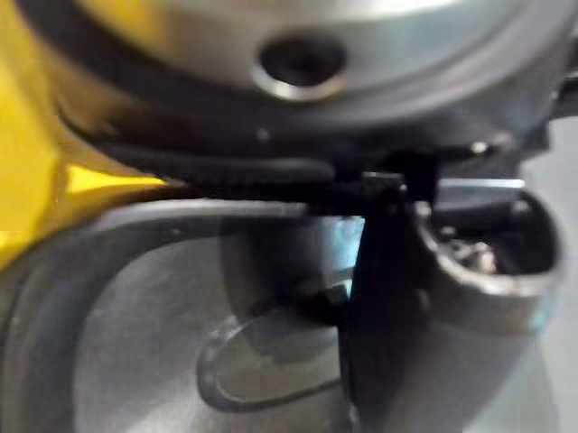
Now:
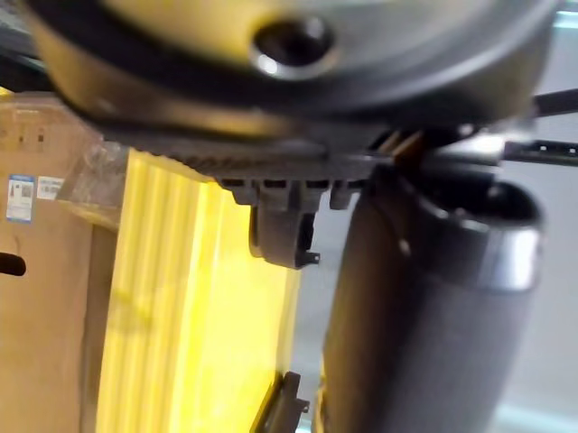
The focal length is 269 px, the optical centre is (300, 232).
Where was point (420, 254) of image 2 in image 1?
on the gripper
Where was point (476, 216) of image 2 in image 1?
on the gripper
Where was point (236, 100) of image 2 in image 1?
moved
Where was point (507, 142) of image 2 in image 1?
moved
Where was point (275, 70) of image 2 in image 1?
moved
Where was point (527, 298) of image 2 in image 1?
moved
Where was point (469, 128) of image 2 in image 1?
moved
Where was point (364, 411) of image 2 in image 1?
on the gripper
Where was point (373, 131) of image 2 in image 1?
on the gripper
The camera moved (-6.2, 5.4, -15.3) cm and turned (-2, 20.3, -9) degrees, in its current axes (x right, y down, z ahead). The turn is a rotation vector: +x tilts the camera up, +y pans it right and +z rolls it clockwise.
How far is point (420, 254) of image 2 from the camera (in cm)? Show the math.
Match in image 1: it moves with the camera, so can't triangulate
Depth by eye ≈ 4.7 cm
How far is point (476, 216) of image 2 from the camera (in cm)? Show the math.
Match in image 1: it moves with the camera, so can't triangulate
Depth by eye ≈ 4.4 cm
